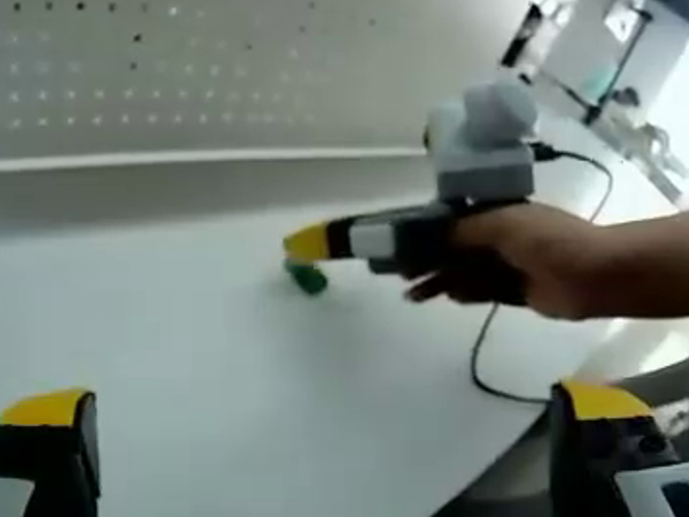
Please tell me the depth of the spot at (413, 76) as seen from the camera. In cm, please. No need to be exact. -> Around 47 cm.
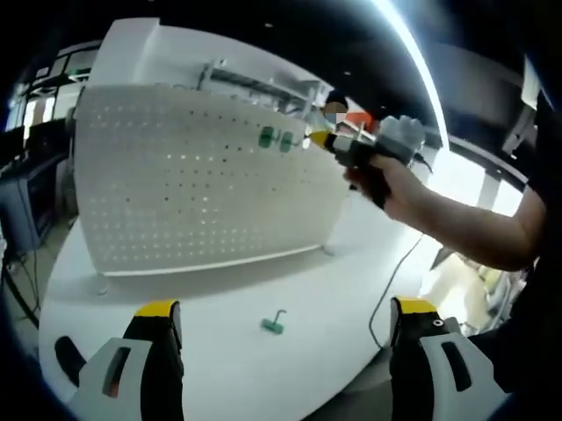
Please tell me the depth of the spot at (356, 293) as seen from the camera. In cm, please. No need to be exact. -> Around 46 cm.
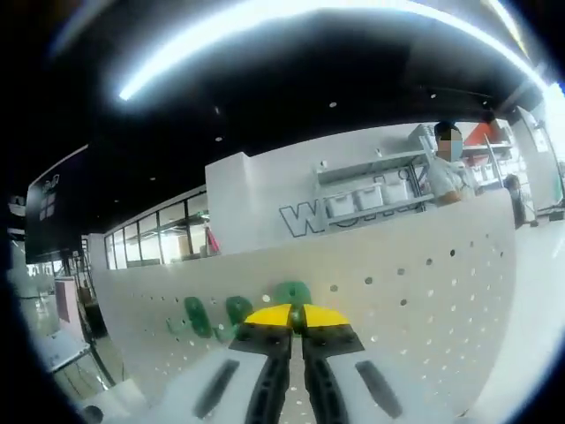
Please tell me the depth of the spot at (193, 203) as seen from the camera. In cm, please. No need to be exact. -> Around 364 cm.
